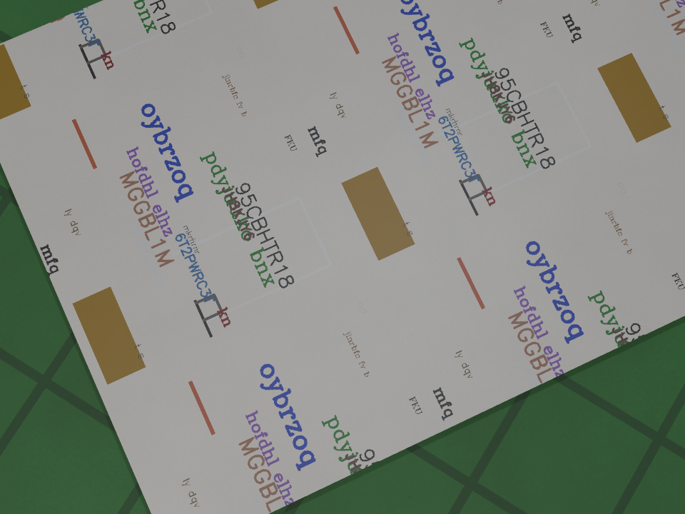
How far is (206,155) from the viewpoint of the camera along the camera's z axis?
36.1 centimetres

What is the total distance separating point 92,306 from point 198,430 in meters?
0.048

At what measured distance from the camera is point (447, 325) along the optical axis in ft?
1.160

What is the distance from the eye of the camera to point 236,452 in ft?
1.132

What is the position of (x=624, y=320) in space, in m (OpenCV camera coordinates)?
(0.082, 0.019, 0.355)

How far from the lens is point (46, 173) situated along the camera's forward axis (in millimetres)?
359

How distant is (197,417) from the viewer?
347 millimetres

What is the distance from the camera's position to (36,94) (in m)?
0.363

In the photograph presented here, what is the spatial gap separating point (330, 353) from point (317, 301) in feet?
0.051

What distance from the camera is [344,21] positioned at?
14.58 inches

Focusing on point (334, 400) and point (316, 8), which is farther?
point (316, 8)

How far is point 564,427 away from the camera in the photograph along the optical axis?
36.0cm

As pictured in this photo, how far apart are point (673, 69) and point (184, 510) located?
0.196m

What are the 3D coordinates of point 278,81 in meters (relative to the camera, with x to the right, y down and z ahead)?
(-0.019, -0.053, 0.366)

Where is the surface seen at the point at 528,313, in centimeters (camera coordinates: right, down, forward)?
(5.4, 1.7, 35.5)

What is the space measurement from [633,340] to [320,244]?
0.095 metres

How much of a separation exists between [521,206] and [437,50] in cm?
5.4

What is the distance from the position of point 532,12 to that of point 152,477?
0.589 feet

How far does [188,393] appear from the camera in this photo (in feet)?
1.141
